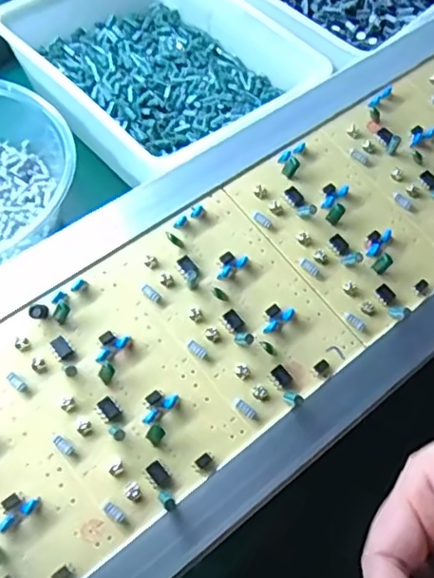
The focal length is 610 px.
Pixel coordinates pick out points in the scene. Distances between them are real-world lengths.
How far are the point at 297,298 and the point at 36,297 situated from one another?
0.120 metres

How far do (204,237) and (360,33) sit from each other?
0.841 ft

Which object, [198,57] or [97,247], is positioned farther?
[198,57]

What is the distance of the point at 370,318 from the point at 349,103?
0.450ft

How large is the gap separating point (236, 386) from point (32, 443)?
8.8 cm

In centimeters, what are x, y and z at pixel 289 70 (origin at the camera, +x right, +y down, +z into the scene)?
(5.1, -15.1, 42.8)

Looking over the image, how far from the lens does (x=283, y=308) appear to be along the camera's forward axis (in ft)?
0.944

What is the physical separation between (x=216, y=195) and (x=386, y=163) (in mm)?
96

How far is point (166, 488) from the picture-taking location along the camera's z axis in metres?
0.247

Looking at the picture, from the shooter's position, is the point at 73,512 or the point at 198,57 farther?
the point at 198,57

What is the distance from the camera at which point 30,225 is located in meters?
0.374

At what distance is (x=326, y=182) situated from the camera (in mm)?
321

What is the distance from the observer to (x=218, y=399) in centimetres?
26.6

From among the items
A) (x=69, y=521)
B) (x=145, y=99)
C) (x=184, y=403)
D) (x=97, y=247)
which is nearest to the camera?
(x=69, y=521)

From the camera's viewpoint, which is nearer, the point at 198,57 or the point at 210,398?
the point at 210,398

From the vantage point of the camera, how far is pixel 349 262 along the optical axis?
0.296 m

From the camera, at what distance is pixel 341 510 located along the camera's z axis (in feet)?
1.111

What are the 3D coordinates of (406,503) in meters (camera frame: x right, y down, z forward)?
(0.077, 0.087, 0.238)

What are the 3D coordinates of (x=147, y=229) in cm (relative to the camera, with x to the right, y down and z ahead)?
(-3.3, -2.8, 29.9)

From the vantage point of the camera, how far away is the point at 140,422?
25.9 cm

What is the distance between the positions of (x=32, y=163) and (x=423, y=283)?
257mm

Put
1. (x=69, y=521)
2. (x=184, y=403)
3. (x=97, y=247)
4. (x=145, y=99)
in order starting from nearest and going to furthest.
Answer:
(x=69, y=521), (x=184, y=403), (x=97, y=247), (x=145, y=99)

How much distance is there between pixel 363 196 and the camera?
31.8cm
